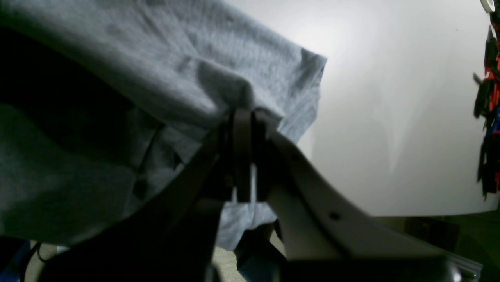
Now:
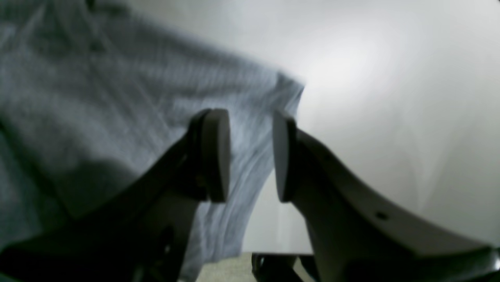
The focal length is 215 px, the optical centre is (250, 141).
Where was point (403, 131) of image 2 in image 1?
[379, 100]
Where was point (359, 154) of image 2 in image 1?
[338, 123]
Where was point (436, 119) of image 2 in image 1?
[408, 89]
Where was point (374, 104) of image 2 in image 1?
[353, 72]
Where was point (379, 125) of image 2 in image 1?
[358, 94]
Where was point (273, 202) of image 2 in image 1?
hidden
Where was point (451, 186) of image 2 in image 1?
[418, 154]
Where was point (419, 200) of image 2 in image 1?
[390, 168]
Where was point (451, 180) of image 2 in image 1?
[418, 149]
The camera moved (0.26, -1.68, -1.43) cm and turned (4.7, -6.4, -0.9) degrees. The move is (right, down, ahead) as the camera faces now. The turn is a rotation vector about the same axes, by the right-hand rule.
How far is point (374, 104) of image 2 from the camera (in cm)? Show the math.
Same point in image 1: (353, 72)
Lens distortion: small
With the camera's turn undone = (353, 72) rotated by (-4.7, 6.4, 0.9) degrees = (382, 89)
Disparity in y = 89 - 104 = -15 px
Pixels from centre = 89 - 141 = -52 px
Depth = (focal length * move down - pixels from centre * move ahead) / disparity = (215 * (-1.68) - (-52) * (-1.43)) / (-15) = (-361.2 - 74.36) / (-15) = -435.56 / (-15) = 29.0 cm
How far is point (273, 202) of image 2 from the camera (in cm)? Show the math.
Same point in image 1: hidden, so can't triangulate
Estimated depth ~ 23.8 cm
